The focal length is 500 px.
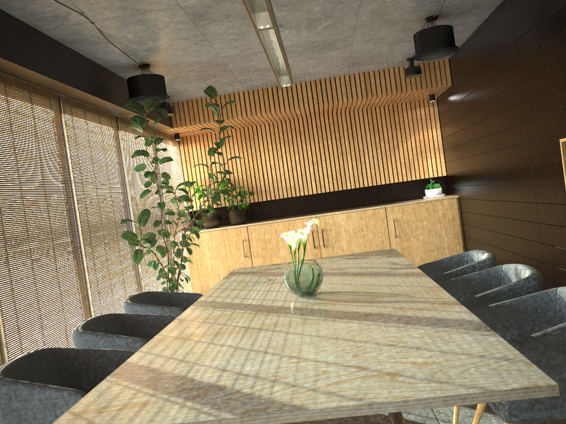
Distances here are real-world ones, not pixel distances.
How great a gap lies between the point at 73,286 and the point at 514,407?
4.21 metres

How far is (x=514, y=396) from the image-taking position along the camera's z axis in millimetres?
1659

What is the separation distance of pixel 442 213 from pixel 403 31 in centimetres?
354

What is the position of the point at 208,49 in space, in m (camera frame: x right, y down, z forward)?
(-0.88, -1.90, 5.88)

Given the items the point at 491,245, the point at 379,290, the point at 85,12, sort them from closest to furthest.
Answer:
the point at 379,290 < the point at 85,12 < the point at 491,245

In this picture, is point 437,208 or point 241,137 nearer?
point 437,208

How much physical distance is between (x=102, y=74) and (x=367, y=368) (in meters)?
5.13

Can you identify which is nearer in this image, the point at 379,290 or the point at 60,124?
the point at 379,290

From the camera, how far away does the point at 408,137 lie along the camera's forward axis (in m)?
9.24

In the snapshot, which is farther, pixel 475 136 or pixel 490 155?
pixel 475 136

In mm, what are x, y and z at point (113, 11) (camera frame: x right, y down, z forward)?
(-1502, -1773, 4441)

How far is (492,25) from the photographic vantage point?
5986mm

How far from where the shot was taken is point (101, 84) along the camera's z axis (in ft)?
19.2

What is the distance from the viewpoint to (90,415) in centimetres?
195

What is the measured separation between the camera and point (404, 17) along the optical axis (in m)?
5.71

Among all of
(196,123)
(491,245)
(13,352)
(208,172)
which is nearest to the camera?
(13,352)

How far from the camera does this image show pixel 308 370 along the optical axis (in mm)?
2102

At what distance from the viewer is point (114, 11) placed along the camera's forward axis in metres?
4.44

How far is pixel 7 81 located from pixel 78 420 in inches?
142

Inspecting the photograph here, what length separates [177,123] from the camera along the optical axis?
8.45m

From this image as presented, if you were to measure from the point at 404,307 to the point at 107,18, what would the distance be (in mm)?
3669

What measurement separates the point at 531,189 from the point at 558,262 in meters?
0.87

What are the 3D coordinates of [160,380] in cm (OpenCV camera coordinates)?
(-55, 75, 225)
